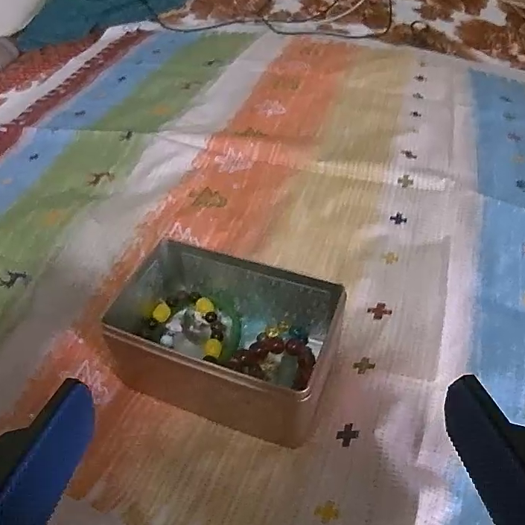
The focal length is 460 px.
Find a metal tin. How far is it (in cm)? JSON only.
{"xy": [272, 412], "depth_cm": 25.8}
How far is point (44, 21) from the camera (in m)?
0.839
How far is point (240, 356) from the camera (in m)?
0.324
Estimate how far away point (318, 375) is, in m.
0.260
